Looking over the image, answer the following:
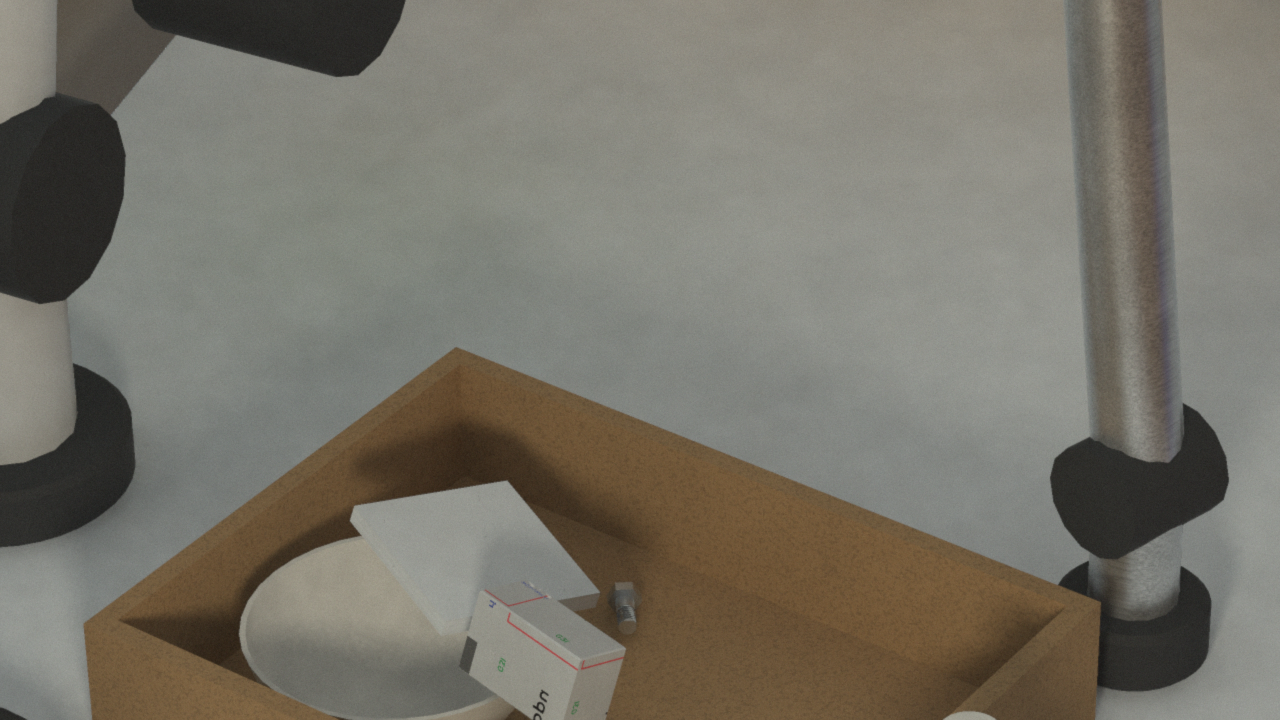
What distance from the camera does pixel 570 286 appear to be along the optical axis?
2813mm

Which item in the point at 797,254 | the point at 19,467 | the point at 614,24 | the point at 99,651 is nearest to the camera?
the point at 99,651

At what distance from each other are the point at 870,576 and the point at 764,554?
0.066m

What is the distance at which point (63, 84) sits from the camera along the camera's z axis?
313.7cm

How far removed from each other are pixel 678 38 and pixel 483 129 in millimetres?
159

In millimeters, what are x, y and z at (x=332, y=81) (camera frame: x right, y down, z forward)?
(-187, -170, 3008)

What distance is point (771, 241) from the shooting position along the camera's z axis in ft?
9.351

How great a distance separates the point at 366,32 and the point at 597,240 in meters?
0.274

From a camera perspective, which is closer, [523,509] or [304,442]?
[523,509]

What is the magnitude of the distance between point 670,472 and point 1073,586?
0.217 m

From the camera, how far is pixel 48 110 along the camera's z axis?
2511 millimetres

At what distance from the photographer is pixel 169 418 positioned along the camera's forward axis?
2706mm

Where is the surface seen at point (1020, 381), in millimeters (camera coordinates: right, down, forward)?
(210, 12, 2726)

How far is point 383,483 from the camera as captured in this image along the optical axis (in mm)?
2588

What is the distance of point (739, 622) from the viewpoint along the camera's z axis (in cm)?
253.9

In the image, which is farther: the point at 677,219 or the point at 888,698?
the point at 677,219

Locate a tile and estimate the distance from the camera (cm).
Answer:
[469, 550], 246.5 cm

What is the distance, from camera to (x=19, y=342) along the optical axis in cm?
257.2
